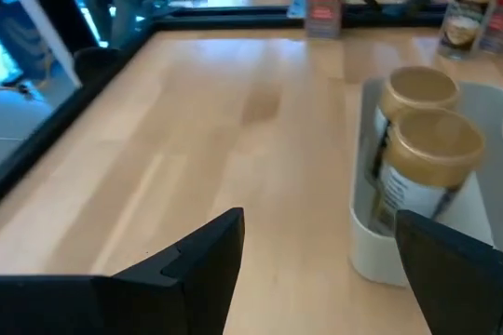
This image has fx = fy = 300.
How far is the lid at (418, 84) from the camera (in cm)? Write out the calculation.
Physical span ≈ 5.4 cm
Edges: (388, 84), (456, 84)
Span in the image = 456 - 388 = 68 px
Distance = focal length · physical span / span in the image = 300 · 5.4 / 68 = 23.8 cm
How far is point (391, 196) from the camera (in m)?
0.228
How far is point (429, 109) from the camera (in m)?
0.219
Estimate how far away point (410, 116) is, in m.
0.215
